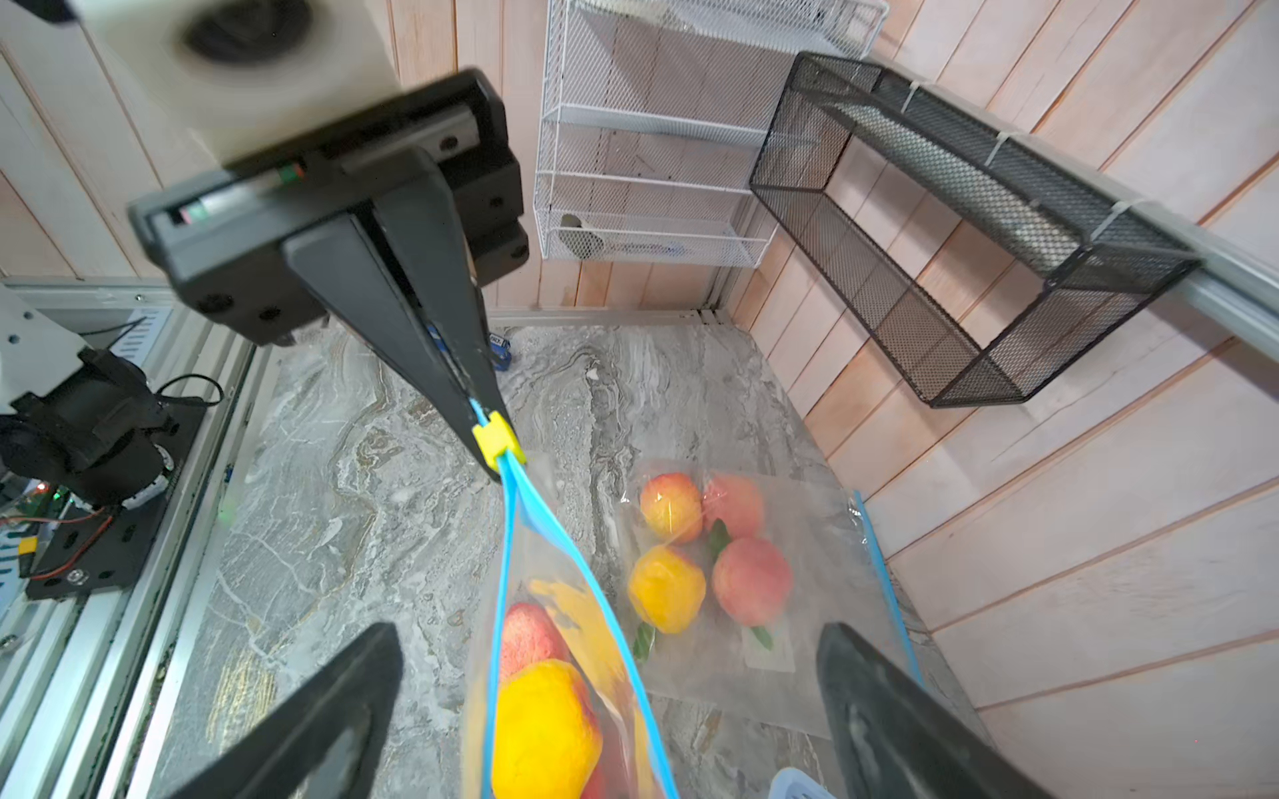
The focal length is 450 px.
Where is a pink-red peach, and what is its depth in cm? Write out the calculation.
Position in the image: (753, 580)
Opposite edges: (724, 610), (781, 553)
Size in pixels = √((781 - 724)² + (610 - 553)²) = 81 px
True size ≈ 7.7 cm
Depth = focal length × true size / size in pixels = 450 × 7.7 / 81 = 42.8 cm
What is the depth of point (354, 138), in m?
0.12
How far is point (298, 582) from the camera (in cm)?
41.7
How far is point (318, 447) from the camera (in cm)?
50.4
